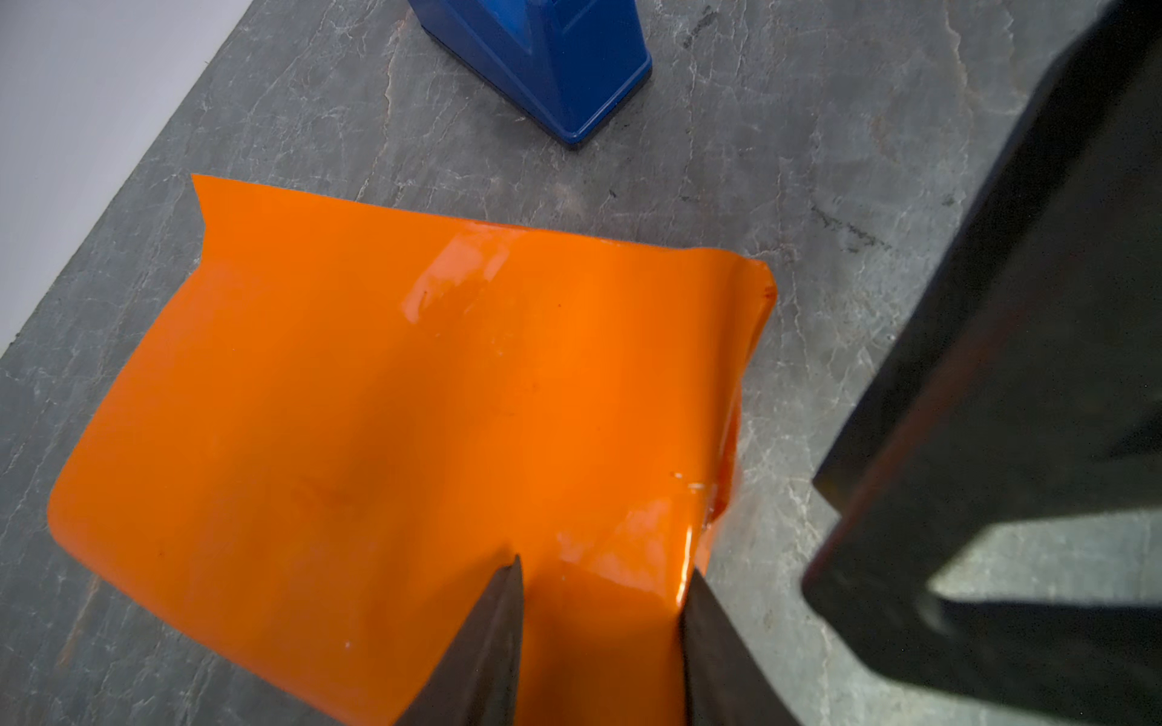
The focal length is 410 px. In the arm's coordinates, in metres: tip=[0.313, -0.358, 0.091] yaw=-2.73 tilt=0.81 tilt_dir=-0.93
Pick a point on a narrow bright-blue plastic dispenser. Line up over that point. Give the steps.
Narrow bright-blue plastic dispenser: pixel (563, 54)
Spot straight below the gripper: (585, 594)
Error right in the picture ~ -0.014 m
Error up in the picture ~ 0.190 m
Picture right, in the arm's axes = (cos(yaw), sin(yaw)) = (cos(-2.73), sin(-2.73)) = (-0.916, -0.400)
Picture up, in the arm's axes = (-sin(yaw), cos(yaw)) = (0.400, -0.916)
Move = error right * picture right + error up * picture up = -0.014 * (-0.916, -0.400) + 0.190 * (0.400, -0.916) = (0.089, -0.168) m
Goal = tip + move = (0.313, -0.358) + (0.089, -0.168) = (0.402, -0.526) m
Distance to move = sqrt(0.089**2 + (-0.168)**2) = 0.190 m
Lined up before the move (within 0.02 m)? 0.190 >= 0.02, so no
